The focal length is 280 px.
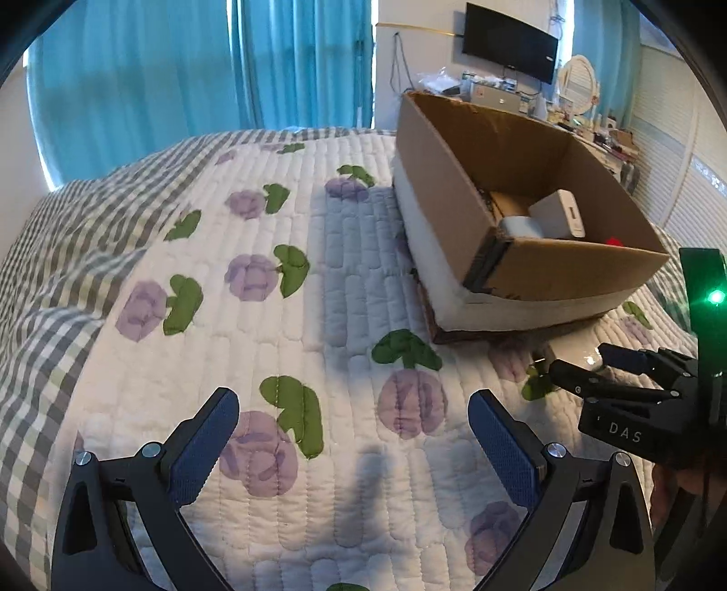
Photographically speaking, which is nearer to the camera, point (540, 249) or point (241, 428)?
point (540, 249)

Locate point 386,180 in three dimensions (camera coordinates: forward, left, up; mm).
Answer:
(284, -38, 144)

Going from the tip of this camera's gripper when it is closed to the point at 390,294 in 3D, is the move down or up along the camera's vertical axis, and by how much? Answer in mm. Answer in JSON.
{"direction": "up", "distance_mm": 47}

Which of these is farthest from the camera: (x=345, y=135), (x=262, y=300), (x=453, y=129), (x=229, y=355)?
(x=345, y=135)

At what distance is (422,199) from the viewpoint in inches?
6.55

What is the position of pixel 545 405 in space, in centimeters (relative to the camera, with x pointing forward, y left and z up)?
(16.3, -14.4, -7.0)

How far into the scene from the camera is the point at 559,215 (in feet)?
0.657

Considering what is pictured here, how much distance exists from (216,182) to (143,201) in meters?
0.084

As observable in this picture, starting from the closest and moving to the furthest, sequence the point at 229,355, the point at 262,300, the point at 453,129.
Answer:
the point at 229,355 < the point at 262,300 < the point at 453,129

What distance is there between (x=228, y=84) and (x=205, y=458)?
203.0 centimetres

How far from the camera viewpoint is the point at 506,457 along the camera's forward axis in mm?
72

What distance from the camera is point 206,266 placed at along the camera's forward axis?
0.604 ft

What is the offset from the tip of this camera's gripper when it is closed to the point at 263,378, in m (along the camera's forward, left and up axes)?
(0.017, 0.049, -0.003)

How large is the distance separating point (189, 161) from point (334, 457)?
380mm

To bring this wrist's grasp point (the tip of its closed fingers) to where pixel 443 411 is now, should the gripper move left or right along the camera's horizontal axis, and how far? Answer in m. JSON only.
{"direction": "right", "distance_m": 0.058}

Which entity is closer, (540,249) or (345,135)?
(540,249)

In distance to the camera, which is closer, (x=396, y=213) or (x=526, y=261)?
(x=526, y=261)

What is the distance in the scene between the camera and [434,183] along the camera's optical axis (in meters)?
0.145

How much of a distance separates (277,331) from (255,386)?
40 millimetres

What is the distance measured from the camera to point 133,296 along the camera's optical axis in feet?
0.474

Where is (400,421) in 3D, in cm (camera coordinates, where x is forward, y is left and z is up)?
(15.7, -2.9, -6.6)

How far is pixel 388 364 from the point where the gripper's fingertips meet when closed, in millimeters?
51

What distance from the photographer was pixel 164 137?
82.9 centimetres

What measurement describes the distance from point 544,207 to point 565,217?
0.028 m

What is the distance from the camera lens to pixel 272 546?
9.7 centimetres

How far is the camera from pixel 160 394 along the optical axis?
0.384ft

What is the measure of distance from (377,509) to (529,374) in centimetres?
14.5
